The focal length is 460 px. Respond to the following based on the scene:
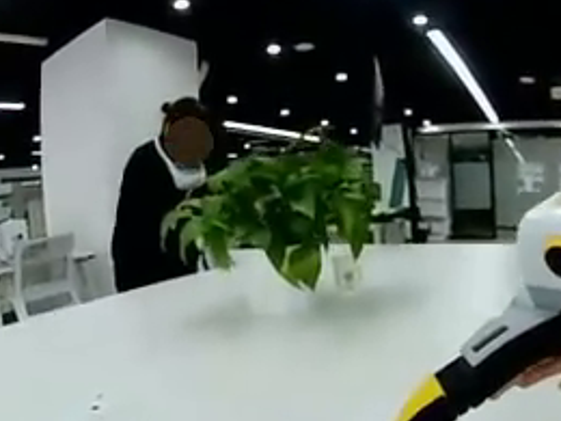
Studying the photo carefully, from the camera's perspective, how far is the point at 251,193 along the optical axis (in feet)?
2.595

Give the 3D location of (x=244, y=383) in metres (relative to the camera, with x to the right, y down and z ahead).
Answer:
(-0.043, 0.198, 0.498)

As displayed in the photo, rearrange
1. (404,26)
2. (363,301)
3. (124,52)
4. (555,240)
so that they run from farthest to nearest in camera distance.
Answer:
(404,26) → (124,52) → (363,301) → (555,240)

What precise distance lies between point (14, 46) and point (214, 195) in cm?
394.5

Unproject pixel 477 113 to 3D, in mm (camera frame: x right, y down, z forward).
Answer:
(2552, -1369, 5541)

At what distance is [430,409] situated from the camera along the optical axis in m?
0.238

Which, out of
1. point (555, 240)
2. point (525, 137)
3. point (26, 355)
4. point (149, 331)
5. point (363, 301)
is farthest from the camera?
point (525, 137)

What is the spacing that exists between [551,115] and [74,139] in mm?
5382

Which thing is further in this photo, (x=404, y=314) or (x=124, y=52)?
(x=124, y=52)

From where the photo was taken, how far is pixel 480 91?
5.109 meters

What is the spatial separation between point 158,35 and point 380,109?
2319mm

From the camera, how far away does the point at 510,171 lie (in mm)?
5185

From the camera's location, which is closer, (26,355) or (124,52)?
(26,355)

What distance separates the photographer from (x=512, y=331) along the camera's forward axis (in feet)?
0.779

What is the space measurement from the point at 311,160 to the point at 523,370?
63.8cm

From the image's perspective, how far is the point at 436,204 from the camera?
5.534 metres

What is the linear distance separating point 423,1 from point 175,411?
420.4 cm

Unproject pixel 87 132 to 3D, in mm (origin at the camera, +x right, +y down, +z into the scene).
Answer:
(-1462, -639, 3238)

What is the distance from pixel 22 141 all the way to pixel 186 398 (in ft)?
19.776

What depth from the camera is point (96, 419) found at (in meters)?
0.412

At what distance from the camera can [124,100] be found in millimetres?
3275

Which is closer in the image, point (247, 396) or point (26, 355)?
point (247, 396)

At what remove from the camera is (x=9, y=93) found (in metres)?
4.397
